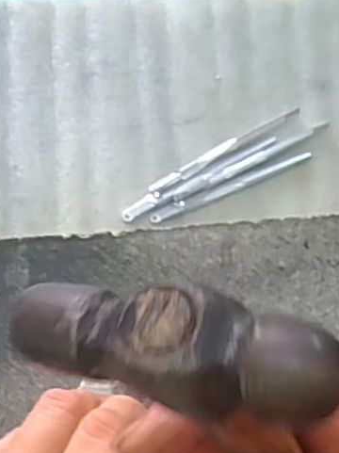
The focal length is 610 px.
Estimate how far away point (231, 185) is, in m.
0.35
